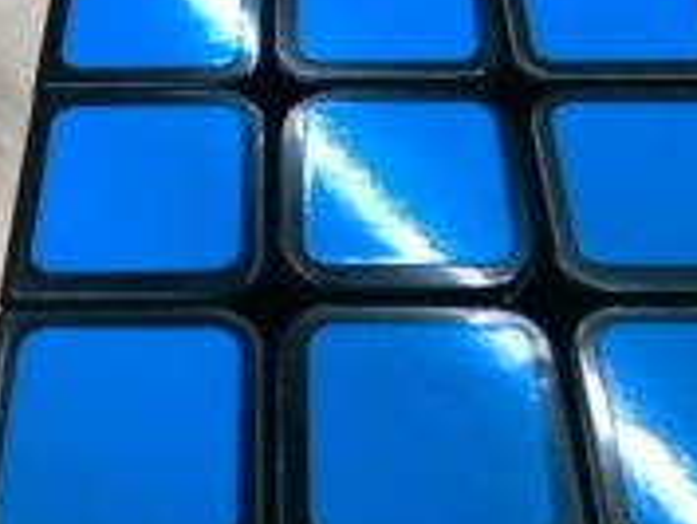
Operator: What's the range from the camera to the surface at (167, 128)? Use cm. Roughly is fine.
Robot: 8 cm
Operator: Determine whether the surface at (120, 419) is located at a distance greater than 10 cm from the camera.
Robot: No
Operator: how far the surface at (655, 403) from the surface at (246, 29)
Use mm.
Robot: 51 mm
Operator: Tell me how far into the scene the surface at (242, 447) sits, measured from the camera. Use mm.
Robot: 64 mm
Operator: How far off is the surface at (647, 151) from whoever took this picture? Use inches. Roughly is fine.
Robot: 3 in
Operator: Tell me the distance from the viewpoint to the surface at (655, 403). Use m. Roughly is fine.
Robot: 0.07 m
